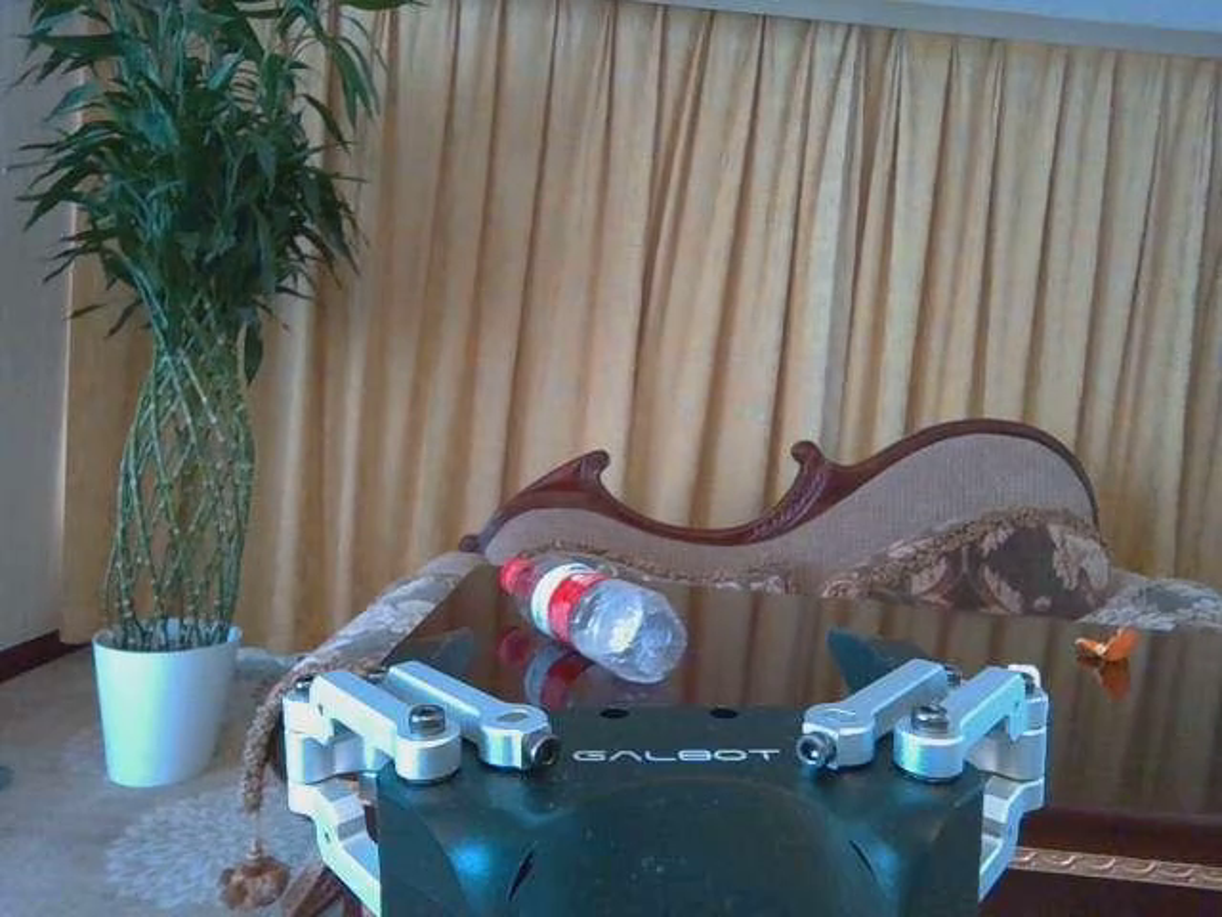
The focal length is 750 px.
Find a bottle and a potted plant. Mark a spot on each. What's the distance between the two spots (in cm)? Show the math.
Bottle: pixel (617, 621), depth ≈ 52.3 cm
Potted plant: pixel (197, 142), depth ≈ 169.5 cm
Difference in the image plane ≈ 127.2 cm
Depth difference = 169.5 - 52.3 = 117.2 cm
Distance = √(difference in the image plane² + depth difference²) = √(127.2² + 117.2²) = 173.0 cm
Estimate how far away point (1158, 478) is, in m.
2.54
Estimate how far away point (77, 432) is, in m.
2.49
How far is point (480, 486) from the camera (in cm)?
253.6
